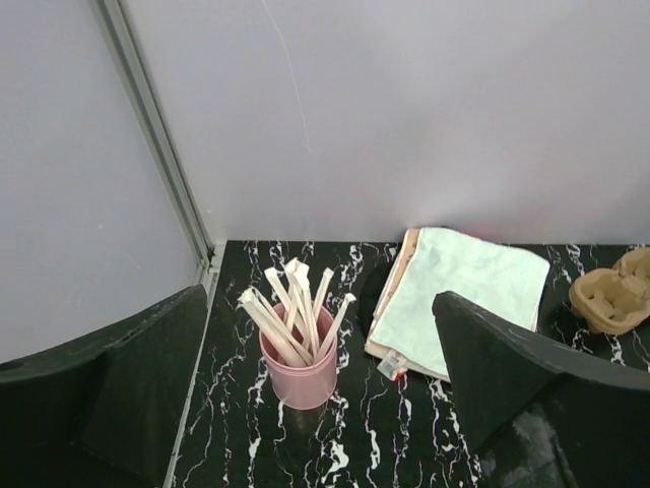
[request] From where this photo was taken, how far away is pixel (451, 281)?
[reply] Roughly 70.9 cm from the viewpoint.
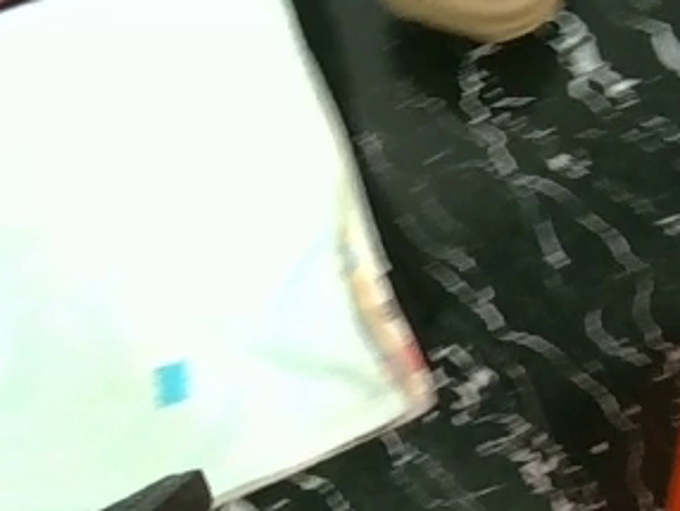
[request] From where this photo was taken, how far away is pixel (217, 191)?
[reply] Roughly 49.7 cm from the viewpoint.
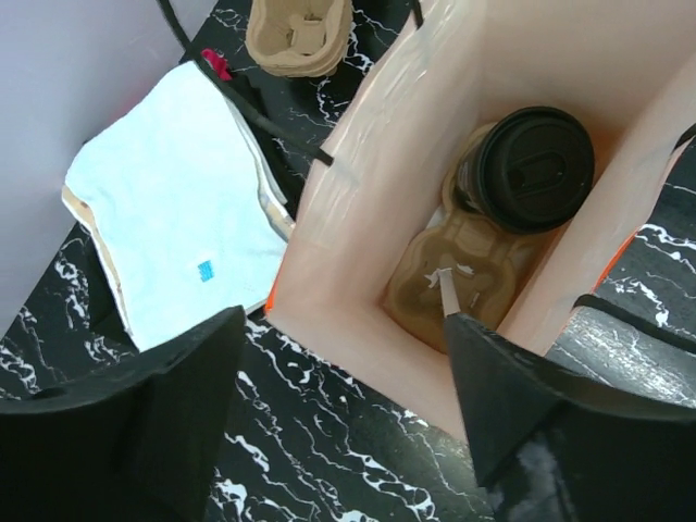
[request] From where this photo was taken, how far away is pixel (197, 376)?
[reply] Roughly 10.4 cm from the viewpoint.
